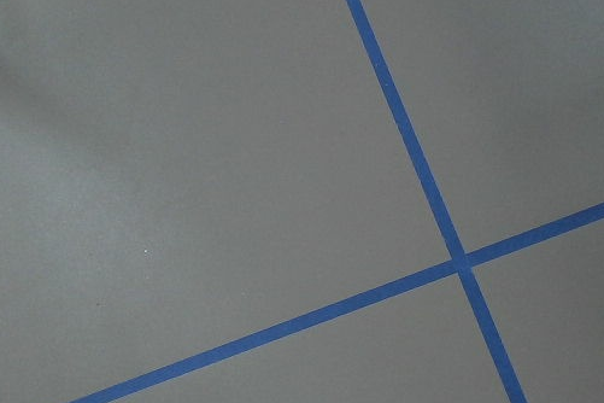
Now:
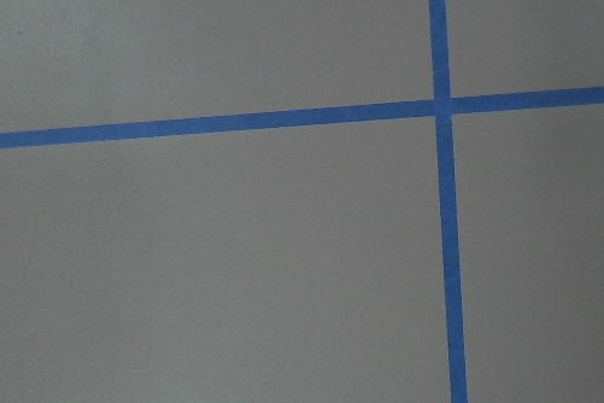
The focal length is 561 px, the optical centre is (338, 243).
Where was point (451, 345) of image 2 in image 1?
out of view
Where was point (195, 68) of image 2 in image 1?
[245, 291]
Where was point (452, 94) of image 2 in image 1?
[466, 251]
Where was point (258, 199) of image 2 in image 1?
[326, 389]
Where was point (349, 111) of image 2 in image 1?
[382, 290]
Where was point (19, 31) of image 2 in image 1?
[96, 303]
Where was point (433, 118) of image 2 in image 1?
[456, 275]
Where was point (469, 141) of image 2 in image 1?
[494, 285]
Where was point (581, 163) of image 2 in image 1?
[600, 276]
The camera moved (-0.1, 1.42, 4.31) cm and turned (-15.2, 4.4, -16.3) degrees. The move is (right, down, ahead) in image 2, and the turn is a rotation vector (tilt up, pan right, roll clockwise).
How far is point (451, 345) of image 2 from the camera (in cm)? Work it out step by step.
Same point in image 1: out of view, so can't triangulate
Depth by eye: about 34.3 cm
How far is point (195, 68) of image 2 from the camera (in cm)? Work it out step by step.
Same point in image 1: (245, 291)
Lens distortion: small
Corrected for the turn = (245, 291) rotated by (15.2, -4.4, 16.3) degrees = (210, 107)
Disparity in y = 107 - 68 = 39 px
Pixels from centre = 107 - 243 = -136 px
Depth = (focal length * move down - pixels from centre * move ahead) / disparity = (561 * 1.42 - (-136) * 4.31) / 39 = (796.62 - (-586.16)) / 39 = 1382.78 / 39 = 35.5 cm
